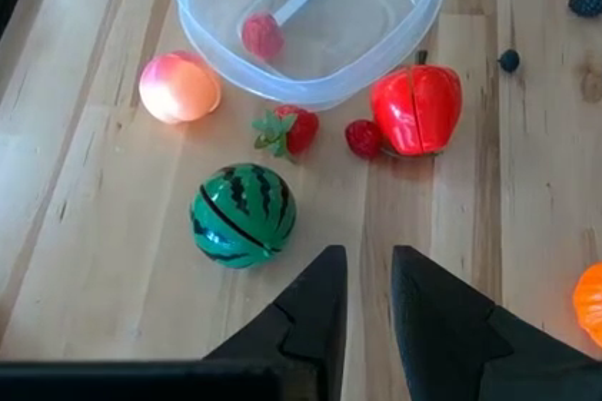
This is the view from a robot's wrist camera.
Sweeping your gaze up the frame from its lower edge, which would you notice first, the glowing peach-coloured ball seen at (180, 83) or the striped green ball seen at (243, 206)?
the striped green ball

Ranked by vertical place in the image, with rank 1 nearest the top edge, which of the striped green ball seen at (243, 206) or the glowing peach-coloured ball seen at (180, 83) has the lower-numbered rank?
the glowing peach-coloured ball

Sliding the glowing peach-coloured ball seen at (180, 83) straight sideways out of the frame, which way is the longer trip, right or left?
right

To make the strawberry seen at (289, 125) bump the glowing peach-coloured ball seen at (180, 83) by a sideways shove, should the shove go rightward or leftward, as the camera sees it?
leftward

